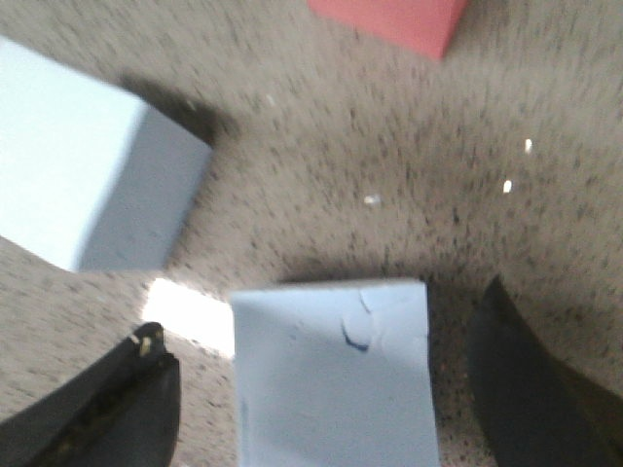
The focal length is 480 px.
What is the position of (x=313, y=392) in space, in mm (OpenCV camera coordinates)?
(2, 49, 140)

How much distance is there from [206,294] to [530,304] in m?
0.132

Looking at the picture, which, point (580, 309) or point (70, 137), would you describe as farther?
point (580, 309)

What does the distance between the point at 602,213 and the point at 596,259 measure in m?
0.018

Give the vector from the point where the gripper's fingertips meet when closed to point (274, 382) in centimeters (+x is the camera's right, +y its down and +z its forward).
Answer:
(-1.3, 1.5, 2.5)

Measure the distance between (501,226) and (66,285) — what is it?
189 millimetres

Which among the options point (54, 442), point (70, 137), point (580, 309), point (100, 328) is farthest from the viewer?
point (100, 328)

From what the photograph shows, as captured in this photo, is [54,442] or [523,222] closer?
[54,442]

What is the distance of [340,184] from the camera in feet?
0.668

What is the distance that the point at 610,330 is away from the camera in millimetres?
185

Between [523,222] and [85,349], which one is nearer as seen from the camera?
[523,222]

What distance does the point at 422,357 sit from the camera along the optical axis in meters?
0.136

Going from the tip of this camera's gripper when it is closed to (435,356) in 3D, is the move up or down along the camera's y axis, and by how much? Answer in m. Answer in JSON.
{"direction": "down", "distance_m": 0.022}

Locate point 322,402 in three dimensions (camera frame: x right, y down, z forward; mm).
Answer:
(4, 52, 139)

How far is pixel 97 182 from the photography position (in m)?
0.153

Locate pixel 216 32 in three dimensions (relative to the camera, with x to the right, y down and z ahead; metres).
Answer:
(-0.041, -0.085, 0.216)

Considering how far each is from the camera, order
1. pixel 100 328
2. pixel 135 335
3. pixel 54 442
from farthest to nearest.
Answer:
pixel 100 328 > pixel 135 335 > pixel 54 442

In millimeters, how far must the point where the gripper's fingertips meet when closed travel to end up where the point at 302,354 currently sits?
26

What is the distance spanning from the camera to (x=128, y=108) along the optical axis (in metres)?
0.154

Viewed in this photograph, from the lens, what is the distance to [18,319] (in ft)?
0.715

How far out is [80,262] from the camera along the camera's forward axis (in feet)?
0.509

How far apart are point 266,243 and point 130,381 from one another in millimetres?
117

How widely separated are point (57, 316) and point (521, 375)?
19.8cm

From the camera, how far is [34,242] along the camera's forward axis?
0.508ft

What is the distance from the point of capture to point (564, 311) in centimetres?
18.8

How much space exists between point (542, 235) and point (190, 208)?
14.7cm

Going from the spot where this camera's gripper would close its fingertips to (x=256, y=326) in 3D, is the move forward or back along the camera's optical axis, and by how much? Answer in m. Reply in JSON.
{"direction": "forward", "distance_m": 0.027}
